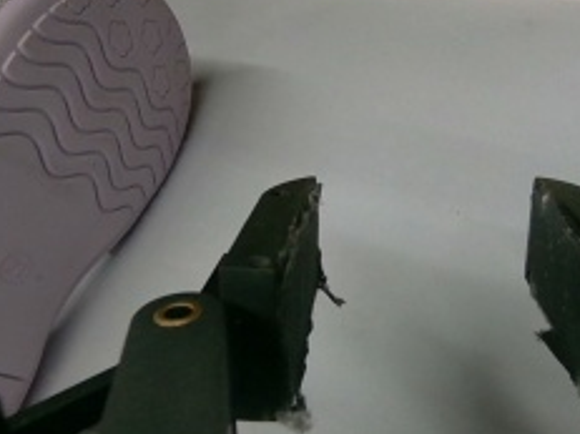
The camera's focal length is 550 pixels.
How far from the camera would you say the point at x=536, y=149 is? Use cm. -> 15.1 cm
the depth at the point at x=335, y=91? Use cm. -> 19.6 cm
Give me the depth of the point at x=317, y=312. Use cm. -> 14.9 cm
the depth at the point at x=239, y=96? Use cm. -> 21.4 cm
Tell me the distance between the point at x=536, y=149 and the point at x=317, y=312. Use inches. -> 3.1 in
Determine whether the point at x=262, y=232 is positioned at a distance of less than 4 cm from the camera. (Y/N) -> N
